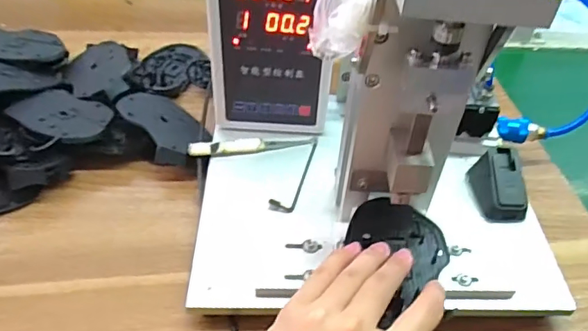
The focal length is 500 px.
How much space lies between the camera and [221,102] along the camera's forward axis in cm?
49.0

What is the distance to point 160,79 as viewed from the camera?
59.0cm

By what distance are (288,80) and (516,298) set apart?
274 millimetres

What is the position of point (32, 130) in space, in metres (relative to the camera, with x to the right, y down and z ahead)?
(-0.236, -0.030, 0.486)

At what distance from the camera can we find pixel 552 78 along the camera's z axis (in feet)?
2.603

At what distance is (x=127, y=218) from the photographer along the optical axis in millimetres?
458

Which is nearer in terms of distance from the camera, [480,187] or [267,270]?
[267,270]

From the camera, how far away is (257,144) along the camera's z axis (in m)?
0.490

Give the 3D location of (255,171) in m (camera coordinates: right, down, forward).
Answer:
(-0.034, 0.007, 0.473)

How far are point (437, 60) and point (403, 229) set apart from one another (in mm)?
140

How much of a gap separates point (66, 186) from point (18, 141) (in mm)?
54

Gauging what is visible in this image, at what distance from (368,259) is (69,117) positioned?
0.335 metres

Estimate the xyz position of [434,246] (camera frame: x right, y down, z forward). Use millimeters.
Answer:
(104, 60, 356)

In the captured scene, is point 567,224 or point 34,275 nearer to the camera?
point 34,275

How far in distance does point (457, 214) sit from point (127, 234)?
0.951 feet

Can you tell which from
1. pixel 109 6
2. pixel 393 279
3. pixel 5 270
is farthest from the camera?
pixel 109 6

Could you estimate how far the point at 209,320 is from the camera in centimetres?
37.8

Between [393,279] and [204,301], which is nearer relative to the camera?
[393,279]

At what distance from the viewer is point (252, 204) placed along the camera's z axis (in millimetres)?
439

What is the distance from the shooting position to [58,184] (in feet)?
1.552

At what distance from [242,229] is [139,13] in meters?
0.478

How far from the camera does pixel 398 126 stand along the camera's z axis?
340mm

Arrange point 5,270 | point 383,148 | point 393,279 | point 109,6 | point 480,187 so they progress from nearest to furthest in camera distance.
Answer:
point 393,279
point 383,148
point 5,270
point 480,187
point 109,6
